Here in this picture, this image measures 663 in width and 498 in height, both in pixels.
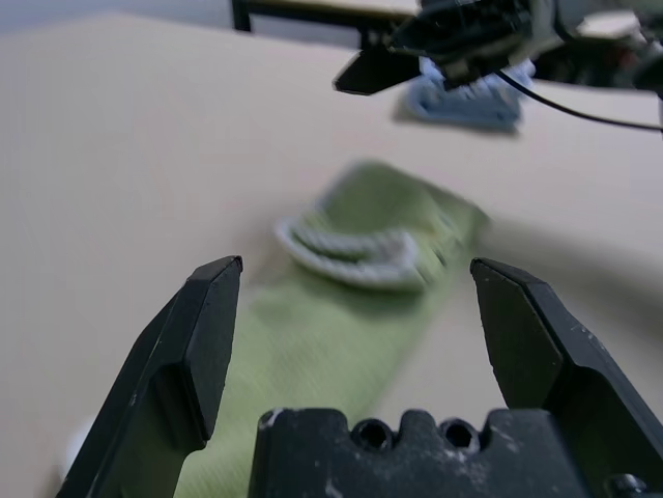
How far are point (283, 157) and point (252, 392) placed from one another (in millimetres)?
289

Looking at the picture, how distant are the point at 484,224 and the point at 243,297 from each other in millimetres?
215

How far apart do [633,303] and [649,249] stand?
76 mm

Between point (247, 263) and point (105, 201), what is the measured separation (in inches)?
6.66

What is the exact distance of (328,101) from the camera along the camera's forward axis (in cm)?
58.5

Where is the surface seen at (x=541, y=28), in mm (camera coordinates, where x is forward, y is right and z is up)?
(270, 140, 148)

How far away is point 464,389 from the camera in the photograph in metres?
0.23

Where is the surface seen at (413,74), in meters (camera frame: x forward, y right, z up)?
(0.309, 0.062, 0.134)

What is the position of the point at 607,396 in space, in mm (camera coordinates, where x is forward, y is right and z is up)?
(72, 49, -26)

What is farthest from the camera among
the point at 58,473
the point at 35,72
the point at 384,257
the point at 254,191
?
the point at 35,72

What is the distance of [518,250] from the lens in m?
0.33

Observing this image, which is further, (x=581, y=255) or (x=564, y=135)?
(x=564, y=135)

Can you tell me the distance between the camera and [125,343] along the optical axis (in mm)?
260

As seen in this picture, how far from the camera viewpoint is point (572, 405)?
0.08 meters

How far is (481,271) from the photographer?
0.12m

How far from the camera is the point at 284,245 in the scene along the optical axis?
1.039ft

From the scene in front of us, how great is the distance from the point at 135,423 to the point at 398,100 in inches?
23.27

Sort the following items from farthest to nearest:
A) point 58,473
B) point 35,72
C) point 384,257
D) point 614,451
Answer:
1. point 35,72
2. point 384,257
3. point 58,473
4. point 614,451

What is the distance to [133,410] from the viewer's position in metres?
0.07

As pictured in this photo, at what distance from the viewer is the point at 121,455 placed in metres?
0.06

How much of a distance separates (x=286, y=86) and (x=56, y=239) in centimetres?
41.0

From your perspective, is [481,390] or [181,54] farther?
[181,54]

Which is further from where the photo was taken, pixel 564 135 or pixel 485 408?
pixel 564 135
